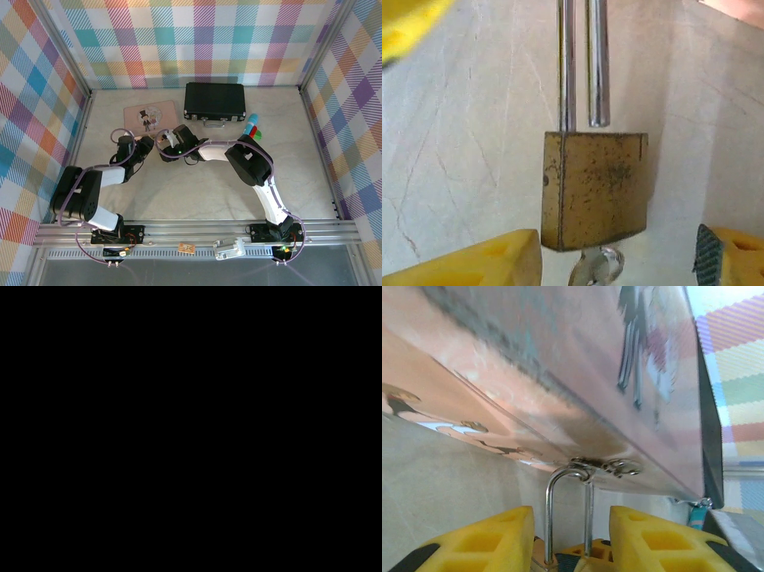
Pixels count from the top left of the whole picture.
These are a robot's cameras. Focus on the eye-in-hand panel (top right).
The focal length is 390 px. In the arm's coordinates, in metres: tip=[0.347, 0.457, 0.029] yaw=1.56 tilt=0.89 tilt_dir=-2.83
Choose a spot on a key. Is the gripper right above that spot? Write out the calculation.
Key: pixel (591, 282)
Going straight down, the gripper lands at: (620, 250)
Gap right in the image ≈ -0.010 m
Gap up in the image ≈ -0.008 m
Image right, in the arm's axes = (cos(yaw), sin(yaw)) = (cos(1.56), sin(1.56)) = (0.011, 1.000)
Image up, in the arm's axes = (-sin(yaw), cos(yaw)) = (-1.000, 0.011)
Move = gap right × image right + gap up × image up = -0.010 × (0.011, 1.000) + (-0.008) × (-1.000, 0.011) = (0.008, -0.010) m
Goal = tip + move = (0.347, 0.457) + (0.008, -0.010) = (0.355, 0.447) m
Distance to move = √(0.008² + (-0.010)²) = 0.013 m
Lined up (within 0.02 m)? 0.013 < 0.02, so yes
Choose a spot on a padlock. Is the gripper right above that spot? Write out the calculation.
Padlock: pixel (595, 187)
Going straight down, the gripper lands at: (620, 250)
Gap right in the image ≈ -0.001 m
Gap up in the image ≈ 0.013 m
Image right, in the arm's axes = (cos(yaw), sin(yaw)) = (cos(1.56), sin(1.56)) = (0.011, 1.000)
Image up, in the arm's axes = (-sin(yaw), cos(yaw)) = (-1.000, 0.011)
Move = gap right × image right + gap up × image up = -0.001 × (0.011, 1.000) + 0.013 × (-1.000, 0.011) = (-0.013, -0.001) m
Goal = tip + move = (0.347, 0.457) + (-0.013, -0.001) = (0.334, 0.456) m
Distance to move = √((-0.013)² + (-0.001)²) = 0.013 m
Lined up (within 0.02 m)? 0.013 < 0.02, so yes
